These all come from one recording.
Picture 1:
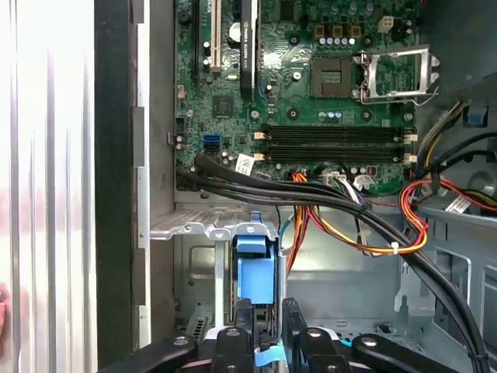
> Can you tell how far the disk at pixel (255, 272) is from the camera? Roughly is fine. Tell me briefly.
18 cm from the camera.
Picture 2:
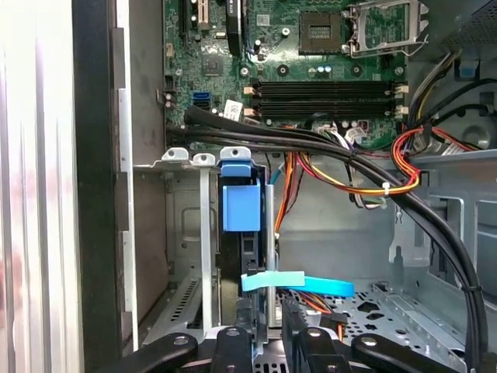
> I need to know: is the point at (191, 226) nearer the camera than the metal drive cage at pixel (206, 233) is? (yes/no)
no
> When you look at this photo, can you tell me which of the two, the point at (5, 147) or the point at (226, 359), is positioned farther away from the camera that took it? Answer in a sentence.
The point at (5, 147) is the more distant one.
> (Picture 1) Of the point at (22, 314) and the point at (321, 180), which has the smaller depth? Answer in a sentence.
Pretty sure it's the point at (321, 180).
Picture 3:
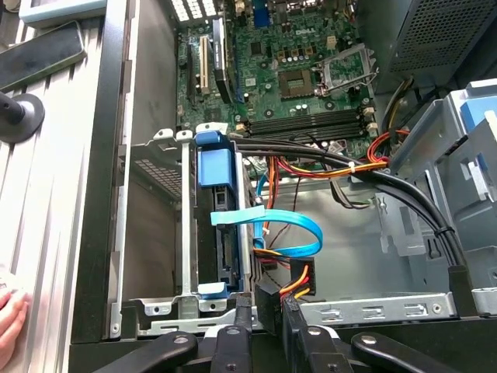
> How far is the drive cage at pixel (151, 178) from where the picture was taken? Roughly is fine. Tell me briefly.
Depth: 30 cm.
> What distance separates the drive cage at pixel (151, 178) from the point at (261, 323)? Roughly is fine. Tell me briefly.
Estimated: 19 cm.
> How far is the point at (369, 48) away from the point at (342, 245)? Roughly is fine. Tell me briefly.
24 cm or so.
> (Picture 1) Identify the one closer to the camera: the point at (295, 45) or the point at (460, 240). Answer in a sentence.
The point at (460, 240) is in front.
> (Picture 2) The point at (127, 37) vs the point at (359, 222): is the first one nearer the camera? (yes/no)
yes
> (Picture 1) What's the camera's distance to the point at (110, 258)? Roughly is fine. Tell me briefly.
16 cm or so.
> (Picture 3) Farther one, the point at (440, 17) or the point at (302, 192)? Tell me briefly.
Farther: the point at (302, 192)
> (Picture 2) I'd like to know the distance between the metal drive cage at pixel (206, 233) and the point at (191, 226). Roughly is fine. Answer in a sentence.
They're about 16 cm apart.
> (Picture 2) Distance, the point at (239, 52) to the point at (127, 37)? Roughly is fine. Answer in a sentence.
That's roughly 14 cm.
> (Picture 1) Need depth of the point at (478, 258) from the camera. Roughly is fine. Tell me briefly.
Roughly 23 cm from the viewpoint.
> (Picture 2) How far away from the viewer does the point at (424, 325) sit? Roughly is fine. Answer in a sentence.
It's 25 cm away.
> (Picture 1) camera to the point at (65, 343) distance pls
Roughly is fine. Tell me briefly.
Approximately 34 cm.
